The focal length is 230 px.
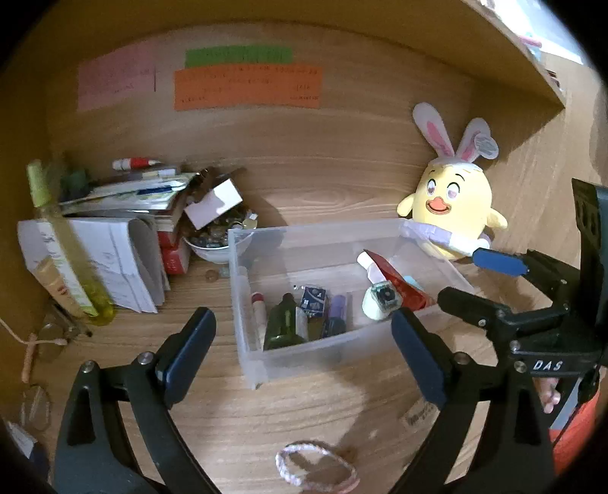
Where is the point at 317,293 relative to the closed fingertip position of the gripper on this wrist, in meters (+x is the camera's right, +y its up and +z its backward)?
(0.017, -0.023, -0.149)

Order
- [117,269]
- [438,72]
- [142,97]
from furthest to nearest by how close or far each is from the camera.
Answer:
1. [438,72]
2. [142,97]
3. [117,269]

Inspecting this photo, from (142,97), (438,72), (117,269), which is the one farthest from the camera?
(438,72)

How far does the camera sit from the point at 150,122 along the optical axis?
0.24 metres

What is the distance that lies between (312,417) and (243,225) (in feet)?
0.81

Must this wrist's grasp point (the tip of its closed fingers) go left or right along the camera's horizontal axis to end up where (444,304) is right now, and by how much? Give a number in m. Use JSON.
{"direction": "right", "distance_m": 0.096}

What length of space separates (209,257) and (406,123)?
38.1cm

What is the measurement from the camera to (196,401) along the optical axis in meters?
0.17

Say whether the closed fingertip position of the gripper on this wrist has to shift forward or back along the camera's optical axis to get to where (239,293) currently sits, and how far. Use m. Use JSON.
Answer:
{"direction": "forward", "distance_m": 0.065}

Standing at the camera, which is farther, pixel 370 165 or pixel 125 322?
pixel 370 165

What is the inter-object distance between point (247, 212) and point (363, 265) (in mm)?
185

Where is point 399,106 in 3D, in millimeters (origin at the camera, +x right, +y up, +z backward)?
(161, 232, -317)

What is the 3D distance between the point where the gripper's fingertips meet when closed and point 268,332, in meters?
0.08

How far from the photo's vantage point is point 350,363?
8.79 inches

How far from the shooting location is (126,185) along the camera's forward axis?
8.29 inches

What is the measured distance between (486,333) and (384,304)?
0.15 m

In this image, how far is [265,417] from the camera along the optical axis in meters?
0.17

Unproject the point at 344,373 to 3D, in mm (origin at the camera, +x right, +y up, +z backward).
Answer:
(42, -133, -214)

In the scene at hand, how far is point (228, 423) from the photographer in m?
0.16

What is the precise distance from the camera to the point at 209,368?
203mm

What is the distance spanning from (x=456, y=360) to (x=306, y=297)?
21.4 centimetres

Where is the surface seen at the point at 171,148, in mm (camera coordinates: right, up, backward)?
(-192, 141, -279)

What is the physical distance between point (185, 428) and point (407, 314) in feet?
0.70

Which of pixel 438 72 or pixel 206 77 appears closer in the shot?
pixel 206 77

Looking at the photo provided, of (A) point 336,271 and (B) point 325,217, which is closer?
(A) point 336,271

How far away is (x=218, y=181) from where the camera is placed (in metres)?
0.27

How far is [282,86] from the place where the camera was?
0.880 feet
